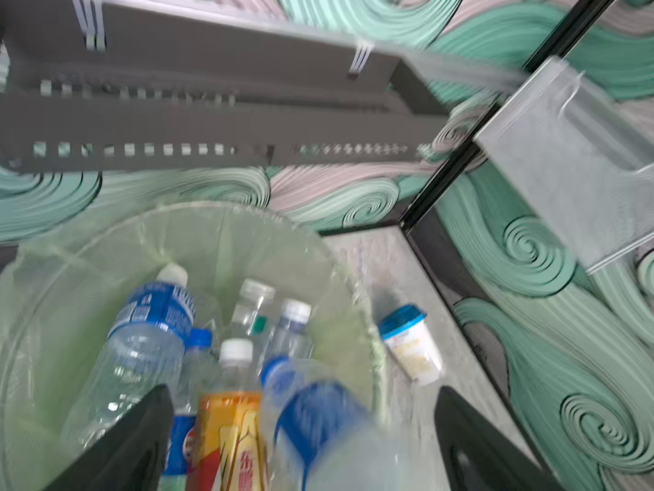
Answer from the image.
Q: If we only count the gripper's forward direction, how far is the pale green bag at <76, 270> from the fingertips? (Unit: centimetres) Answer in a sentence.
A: Ignoring sideways offset, the pale green bag at <76, 270> is ahead of the fingertips along the gripper's pointing direction by 13.5 centimetres.
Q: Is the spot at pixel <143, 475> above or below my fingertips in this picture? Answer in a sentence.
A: In the picture, the spot at pixel <143, 475> is below the fingertips.
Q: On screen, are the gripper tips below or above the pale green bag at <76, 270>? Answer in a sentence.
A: In the picture, the gripper tips are below the pale green bag at <76, 270>.
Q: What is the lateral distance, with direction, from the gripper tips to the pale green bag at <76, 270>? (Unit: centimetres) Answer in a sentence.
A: The TCP must translate sideways to align with the pale green bag at <76, 270>, by 16.8 centimetres to the left.
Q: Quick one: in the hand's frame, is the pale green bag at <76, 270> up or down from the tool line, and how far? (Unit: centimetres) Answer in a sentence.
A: The gripper's vertical error to the pale green bag at <76, 270>, expressed in its own frame, is 4.8 centimetres down.
